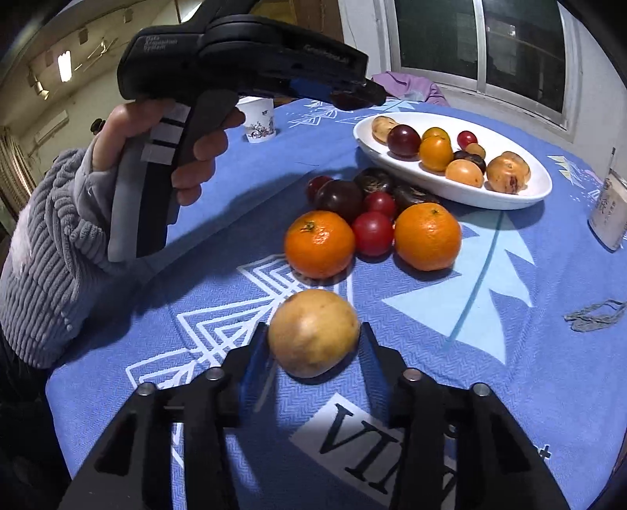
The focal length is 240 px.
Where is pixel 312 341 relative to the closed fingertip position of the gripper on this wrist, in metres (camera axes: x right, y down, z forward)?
(-0.002, -0.005, -0.028)

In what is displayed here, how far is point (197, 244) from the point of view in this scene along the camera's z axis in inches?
8.21

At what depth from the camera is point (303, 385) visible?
11.7cm

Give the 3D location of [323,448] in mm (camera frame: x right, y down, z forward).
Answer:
(4, 87, 93)

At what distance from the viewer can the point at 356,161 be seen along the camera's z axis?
0.269 m

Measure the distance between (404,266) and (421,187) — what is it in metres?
0.078

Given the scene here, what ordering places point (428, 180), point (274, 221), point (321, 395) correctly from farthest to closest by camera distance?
point (274, 221) → point (428, 180) → point (321, 395)

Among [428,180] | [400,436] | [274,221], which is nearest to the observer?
[400,436]

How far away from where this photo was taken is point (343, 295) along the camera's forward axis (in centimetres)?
15.3

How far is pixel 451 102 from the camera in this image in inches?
36.88

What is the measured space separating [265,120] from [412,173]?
295 millimetres

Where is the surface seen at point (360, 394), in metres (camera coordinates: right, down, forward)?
(0.023, 0.065, 0.110)

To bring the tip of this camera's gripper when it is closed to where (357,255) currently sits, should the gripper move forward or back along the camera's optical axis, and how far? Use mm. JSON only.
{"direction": "forward", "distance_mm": 45}

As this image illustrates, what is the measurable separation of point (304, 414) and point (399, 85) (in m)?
1.254

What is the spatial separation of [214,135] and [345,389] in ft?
0.508

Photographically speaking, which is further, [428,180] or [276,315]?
[428,180]

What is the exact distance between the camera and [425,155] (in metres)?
0.211

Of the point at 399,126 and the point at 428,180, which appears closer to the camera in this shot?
the point at 428,180

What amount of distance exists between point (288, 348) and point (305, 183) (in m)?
0.194

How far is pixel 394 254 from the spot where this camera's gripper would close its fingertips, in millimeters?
84

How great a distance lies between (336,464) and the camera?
86mm

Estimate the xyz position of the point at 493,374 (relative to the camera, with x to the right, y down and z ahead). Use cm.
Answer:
(10.0, 6.0, 9.8)

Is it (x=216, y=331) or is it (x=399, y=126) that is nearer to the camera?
(x=216, y=331)

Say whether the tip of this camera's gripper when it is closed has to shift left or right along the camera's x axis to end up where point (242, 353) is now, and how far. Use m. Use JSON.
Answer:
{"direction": "left", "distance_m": 0.032}

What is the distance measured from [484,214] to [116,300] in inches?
14.26

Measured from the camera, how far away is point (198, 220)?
0.773ft

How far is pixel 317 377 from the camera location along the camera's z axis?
12.0 cm
